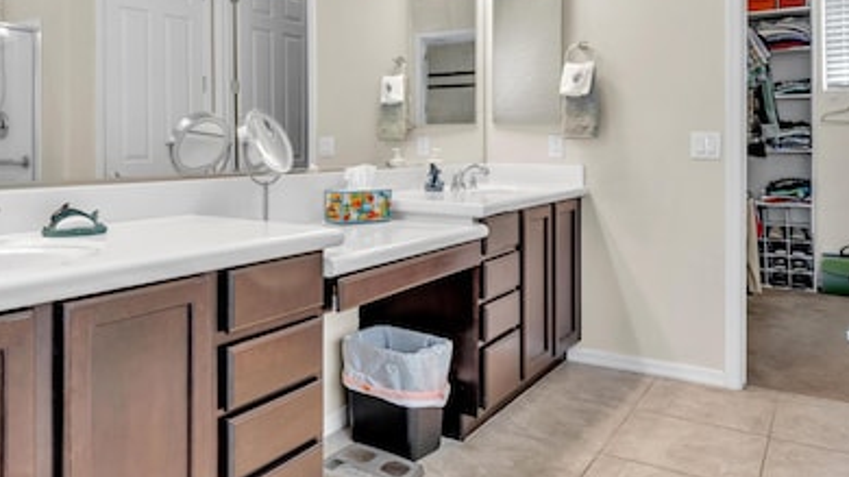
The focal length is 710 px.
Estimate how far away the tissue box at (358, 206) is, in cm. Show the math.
Opposite edges: (323, 207), (391, 206)
Actual size ≈ 23.2 cm
Size in the image = √((391 - 323)² + (207 - 206)²) = 68 px
Distance from the camera = focal length · actual size / size in the image = 710 · 23.2 / 68 = 242.2 cm
